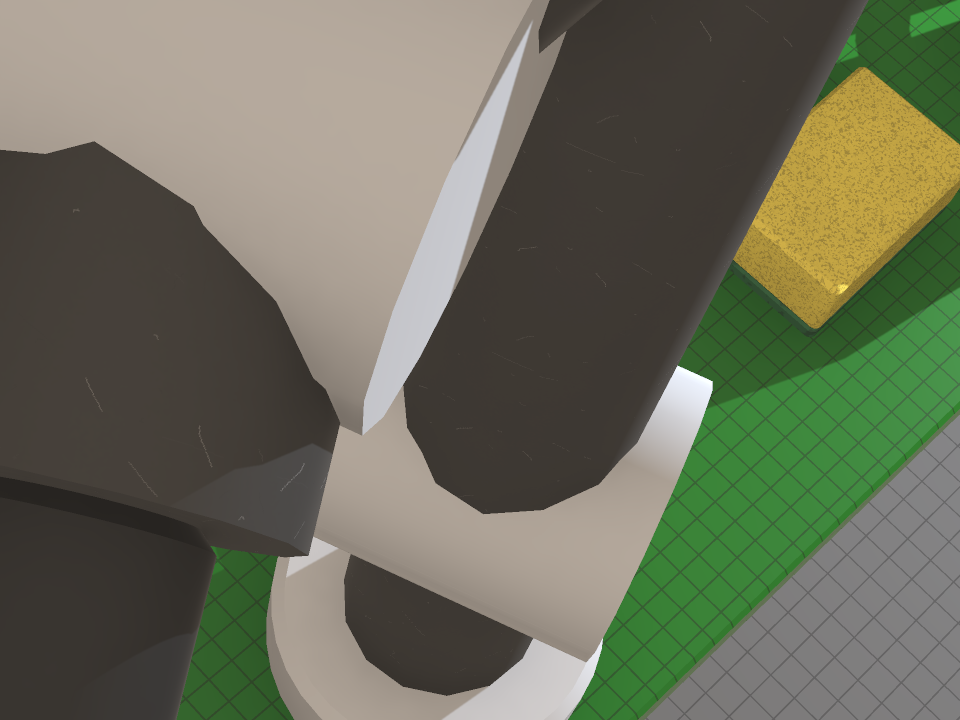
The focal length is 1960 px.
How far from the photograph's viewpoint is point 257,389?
260mm

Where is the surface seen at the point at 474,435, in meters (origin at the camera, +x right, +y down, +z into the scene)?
(-0.001, 0.018, 0.477)

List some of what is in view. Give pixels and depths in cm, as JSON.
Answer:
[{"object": "sponge", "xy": [846, 201], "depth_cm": 74.5}]

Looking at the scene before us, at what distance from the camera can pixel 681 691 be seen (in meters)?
1.33

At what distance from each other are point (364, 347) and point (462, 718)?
15.12 inches

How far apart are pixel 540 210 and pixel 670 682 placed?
0.33 metres

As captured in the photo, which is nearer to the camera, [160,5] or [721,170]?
[160,5]

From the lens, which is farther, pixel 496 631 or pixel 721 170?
pixel 496 631

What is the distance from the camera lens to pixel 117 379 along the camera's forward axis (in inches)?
9.88

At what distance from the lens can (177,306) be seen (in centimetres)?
25.4

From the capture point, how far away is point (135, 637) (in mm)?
262

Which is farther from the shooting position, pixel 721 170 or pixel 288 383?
pixel 721 170

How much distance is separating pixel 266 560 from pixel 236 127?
1.449 feet

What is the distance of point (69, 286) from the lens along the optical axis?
0.25 m

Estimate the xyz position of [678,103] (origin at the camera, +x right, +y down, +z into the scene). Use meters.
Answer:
(0.036, -0.046, 0.354)

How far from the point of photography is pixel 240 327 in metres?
0.26

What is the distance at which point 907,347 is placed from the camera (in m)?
0.76

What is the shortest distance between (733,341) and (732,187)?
37.2 cm
